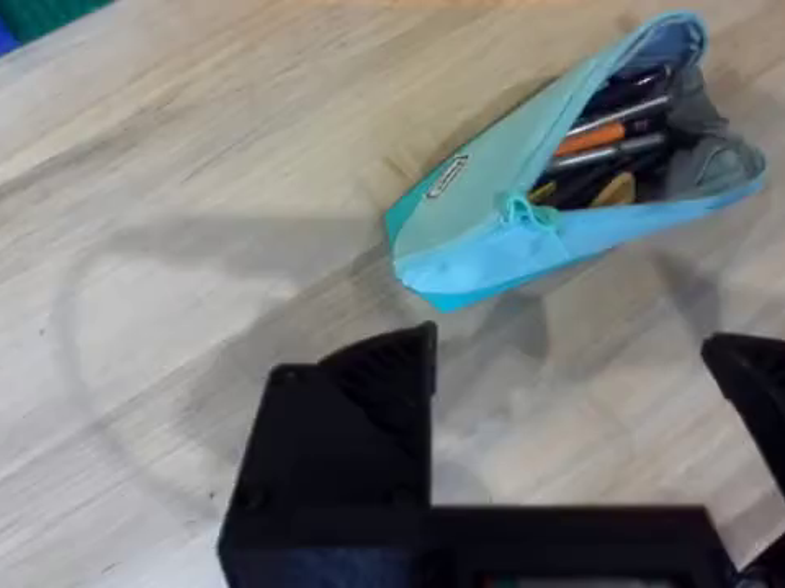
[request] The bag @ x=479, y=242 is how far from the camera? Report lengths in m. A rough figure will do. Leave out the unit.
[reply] 0.31
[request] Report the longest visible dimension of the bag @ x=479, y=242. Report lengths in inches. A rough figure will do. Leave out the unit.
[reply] 9
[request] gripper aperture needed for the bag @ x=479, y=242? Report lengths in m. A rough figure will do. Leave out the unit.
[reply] 0.09
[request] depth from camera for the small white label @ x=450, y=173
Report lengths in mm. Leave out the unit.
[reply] 352
